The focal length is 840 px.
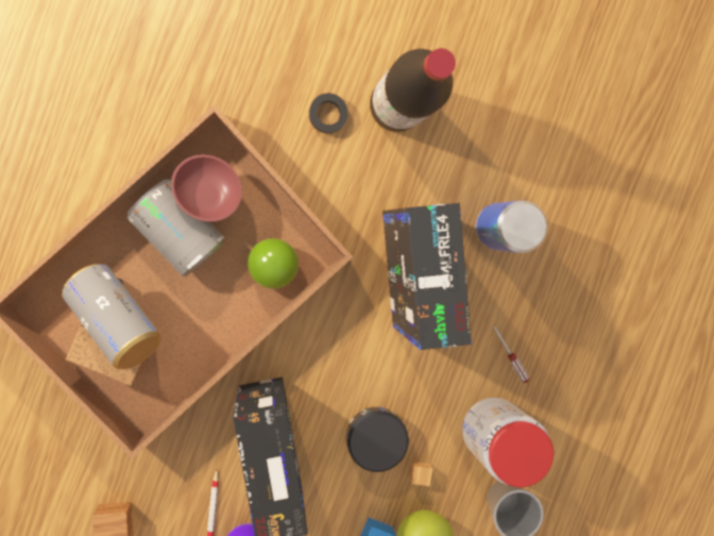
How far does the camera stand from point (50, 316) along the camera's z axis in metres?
1.121

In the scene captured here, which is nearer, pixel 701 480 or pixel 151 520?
pixel 151 520

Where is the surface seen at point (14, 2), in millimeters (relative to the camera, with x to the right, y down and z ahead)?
(-445, -344, 1098)

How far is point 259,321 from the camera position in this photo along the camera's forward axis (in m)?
1.150

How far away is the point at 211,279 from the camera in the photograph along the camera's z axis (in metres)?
1.140

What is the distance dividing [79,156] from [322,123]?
0.325m

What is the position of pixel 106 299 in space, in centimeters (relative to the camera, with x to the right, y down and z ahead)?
(-29.8, 3.7, 100.5)

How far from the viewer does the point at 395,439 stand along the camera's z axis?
114.6 cm

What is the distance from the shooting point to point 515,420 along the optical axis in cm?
106.5

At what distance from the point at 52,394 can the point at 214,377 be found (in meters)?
0.231

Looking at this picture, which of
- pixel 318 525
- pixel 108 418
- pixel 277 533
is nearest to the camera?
pixel 277 533

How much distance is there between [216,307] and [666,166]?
670 mm

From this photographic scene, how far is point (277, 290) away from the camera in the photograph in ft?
3.774

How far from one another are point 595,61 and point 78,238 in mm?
748

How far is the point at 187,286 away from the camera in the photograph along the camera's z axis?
3.731 feet

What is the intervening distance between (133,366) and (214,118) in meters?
0.336

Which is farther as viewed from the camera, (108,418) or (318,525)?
(318,525)

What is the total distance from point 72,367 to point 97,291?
0.172 m

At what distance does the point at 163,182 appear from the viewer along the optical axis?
1.070 m

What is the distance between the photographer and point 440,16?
45.56 inches

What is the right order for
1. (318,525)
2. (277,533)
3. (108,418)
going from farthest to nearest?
(318,525) > (108,418) > (277,533)

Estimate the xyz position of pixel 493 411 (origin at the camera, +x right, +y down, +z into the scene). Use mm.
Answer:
(182, 191, 1119)
